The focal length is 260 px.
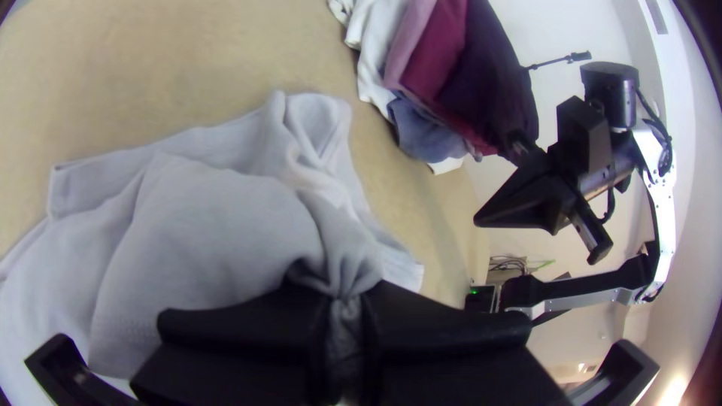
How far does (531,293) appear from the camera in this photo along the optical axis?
332 millimetres

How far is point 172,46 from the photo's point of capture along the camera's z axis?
12.8 centimetres

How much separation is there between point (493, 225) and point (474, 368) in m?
0.197

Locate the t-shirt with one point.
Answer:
[218,225]

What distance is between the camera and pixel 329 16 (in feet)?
0.879

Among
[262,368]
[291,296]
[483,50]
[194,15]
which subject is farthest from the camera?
[483,50]

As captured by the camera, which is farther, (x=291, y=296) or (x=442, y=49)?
(x=442, y=49)

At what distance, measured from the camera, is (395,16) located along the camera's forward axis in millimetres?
231

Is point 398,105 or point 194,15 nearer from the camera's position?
point 194,15

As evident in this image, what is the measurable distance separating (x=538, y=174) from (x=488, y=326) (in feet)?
0.659

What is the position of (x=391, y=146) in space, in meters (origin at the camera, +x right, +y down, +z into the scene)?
(0.059, -0.075, 0.308)

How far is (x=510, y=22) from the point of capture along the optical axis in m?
0.832

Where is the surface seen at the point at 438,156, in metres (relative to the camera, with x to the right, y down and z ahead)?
(0.132, -0.071, 0.338)

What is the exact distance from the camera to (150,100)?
0.390ft

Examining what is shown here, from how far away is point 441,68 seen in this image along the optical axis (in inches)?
8.94

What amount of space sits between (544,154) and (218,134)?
0.876ft

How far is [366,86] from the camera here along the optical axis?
0.271 metres

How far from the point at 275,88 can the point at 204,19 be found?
0.091 metres
